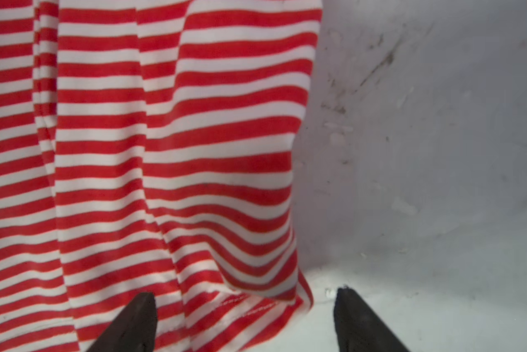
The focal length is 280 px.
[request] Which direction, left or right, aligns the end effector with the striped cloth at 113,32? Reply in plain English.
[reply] Compared with the jaws, the striped cloth at 113,32 is off to the left.
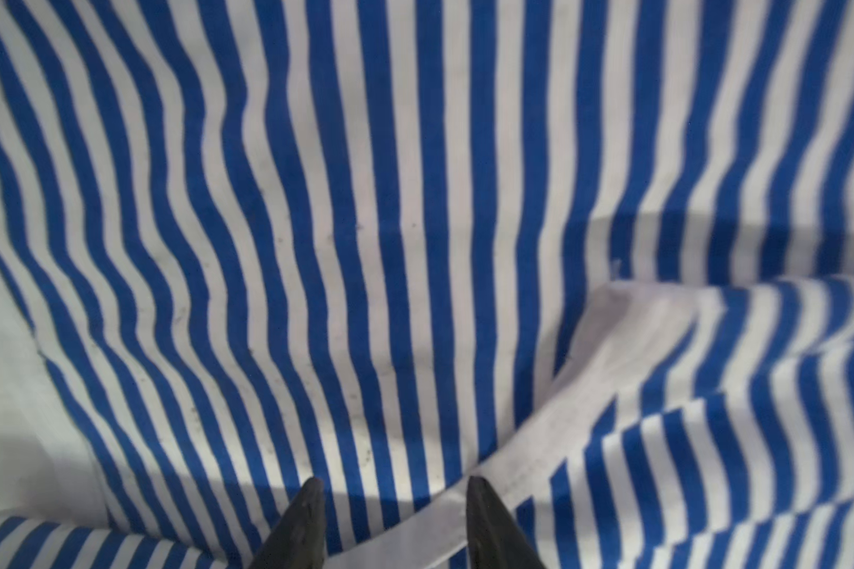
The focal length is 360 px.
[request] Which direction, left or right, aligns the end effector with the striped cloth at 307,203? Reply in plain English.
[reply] Compared with the jaws, the striped cloth at 307,203 is off to the left.
